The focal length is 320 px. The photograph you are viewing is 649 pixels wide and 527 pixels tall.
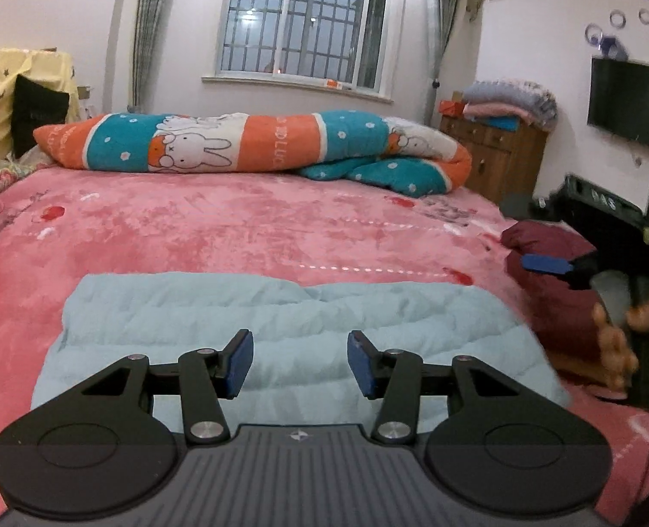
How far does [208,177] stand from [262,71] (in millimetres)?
1935

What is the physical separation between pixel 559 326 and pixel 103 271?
0.597 meters

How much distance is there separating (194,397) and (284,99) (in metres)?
2.482

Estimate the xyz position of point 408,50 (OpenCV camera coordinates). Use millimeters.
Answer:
(710, -1719, 2111)

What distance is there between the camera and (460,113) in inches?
77.04

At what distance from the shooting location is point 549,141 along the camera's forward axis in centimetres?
151.0

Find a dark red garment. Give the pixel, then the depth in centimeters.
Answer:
(552, 297), 29.9 centimeters

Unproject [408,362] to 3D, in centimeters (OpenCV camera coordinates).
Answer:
(2.7, 3.1, 9.4)

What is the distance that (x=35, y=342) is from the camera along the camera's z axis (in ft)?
0.775

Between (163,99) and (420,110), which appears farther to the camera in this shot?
(420,110)

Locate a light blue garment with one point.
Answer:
(320, 315)

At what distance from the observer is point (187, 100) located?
2002 mm

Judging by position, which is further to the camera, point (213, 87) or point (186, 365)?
point (213, 87)

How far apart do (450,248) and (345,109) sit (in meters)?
2.066

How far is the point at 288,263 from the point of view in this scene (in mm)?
478

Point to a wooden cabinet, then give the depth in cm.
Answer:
(496, 160), 167.6 cm

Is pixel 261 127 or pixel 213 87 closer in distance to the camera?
pixel 261 127

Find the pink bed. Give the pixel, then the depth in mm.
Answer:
(234, 229), 545 mm

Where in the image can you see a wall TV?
(625,102)

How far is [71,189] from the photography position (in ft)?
1.975

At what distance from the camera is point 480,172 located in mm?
1828

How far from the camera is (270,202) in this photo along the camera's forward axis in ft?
2.196
